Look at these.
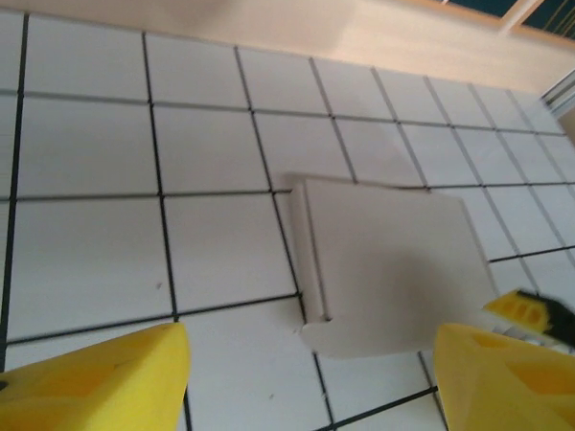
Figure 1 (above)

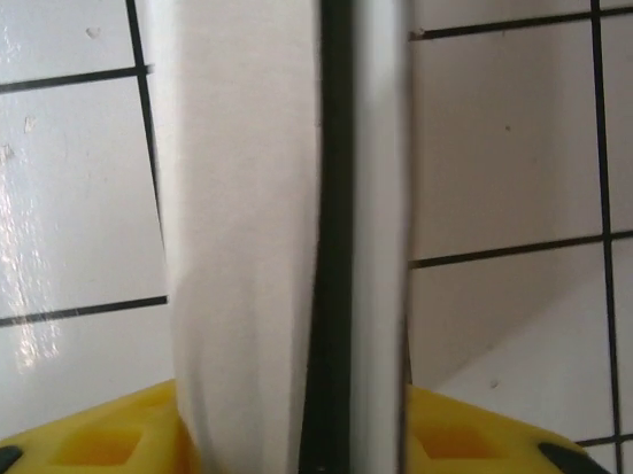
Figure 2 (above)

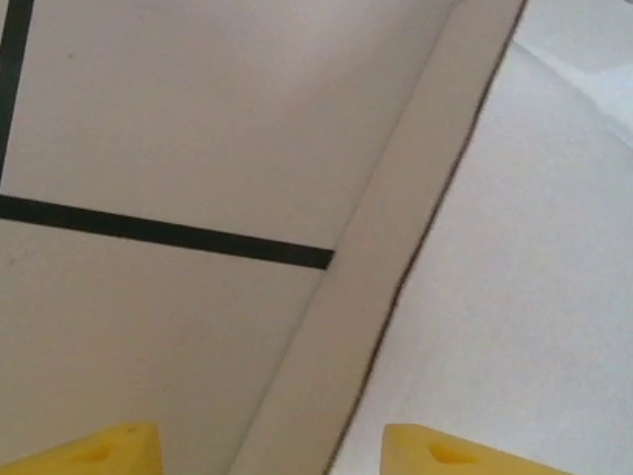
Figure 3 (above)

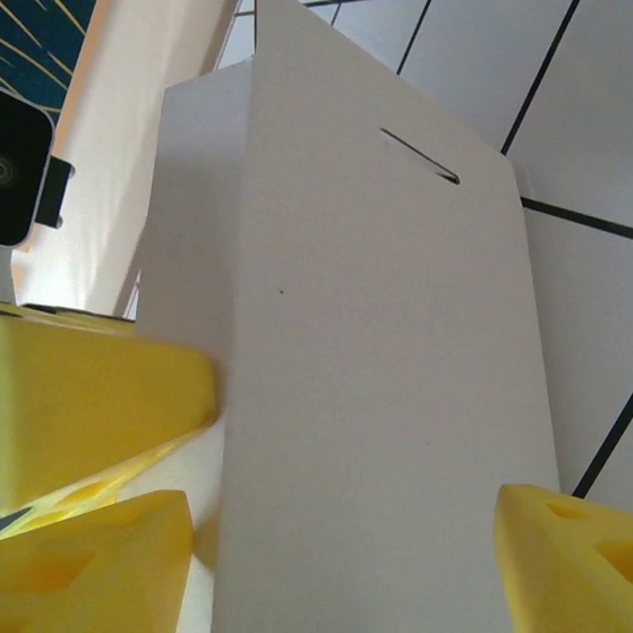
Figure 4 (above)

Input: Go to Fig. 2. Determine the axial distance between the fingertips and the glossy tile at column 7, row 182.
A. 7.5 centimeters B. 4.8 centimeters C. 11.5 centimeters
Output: C
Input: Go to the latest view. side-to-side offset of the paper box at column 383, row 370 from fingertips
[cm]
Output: right 1.1 centimeters
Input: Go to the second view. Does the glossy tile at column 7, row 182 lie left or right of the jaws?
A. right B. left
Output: B
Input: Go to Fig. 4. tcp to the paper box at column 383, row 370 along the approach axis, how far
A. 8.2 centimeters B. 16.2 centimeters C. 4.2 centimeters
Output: C
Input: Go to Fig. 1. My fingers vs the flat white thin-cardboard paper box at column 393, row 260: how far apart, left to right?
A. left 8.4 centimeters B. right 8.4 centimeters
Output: B
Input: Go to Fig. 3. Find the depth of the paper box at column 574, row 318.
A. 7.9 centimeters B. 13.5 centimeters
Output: B
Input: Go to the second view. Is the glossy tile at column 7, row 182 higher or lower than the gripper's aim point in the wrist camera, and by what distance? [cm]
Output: up 0.5 centimeters
